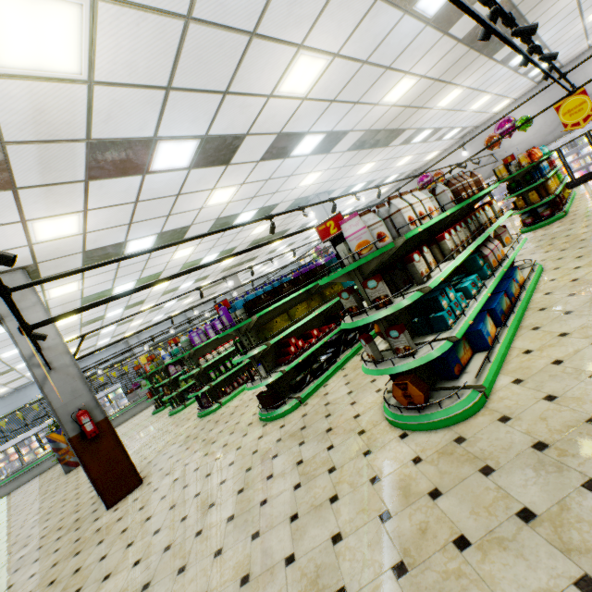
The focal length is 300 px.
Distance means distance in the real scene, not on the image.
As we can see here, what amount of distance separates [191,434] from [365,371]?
20.0 ft

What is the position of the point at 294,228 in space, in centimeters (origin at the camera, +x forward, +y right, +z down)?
(1603, -8, -368)

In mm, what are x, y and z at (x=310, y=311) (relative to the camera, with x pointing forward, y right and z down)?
(6594, 319, 340)

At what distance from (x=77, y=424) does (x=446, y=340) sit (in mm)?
6718

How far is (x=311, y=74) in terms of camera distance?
493cm

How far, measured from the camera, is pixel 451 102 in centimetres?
988

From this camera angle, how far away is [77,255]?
6641mm

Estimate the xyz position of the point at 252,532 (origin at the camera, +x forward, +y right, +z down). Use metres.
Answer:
(3.03, -0.44, 2.42)

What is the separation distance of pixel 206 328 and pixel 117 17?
7688 millimetres

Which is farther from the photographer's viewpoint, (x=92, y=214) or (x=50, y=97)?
(x=92, y=214)

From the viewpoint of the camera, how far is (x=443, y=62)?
6.93 metres

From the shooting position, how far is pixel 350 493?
112 inches

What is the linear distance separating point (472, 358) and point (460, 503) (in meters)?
1.99

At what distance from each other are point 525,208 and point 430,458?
1022 cm

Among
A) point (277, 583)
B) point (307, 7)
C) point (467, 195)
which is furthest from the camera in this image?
point (467, 195)

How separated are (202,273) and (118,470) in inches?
398

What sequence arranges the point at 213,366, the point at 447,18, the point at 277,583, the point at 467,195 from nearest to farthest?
the point at 277,583, the point at 467,195, the point at 447,18, the point at 213,366

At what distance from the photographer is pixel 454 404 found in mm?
3047

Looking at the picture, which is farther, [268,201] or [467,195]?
[268,201]

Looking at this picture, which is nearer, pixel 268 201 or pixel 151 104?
pixel 151 104

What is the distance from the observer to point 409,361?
10.2 feet

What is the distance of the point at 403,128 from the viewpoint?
9.85m

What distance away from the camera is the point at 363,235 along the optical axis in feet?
10.3
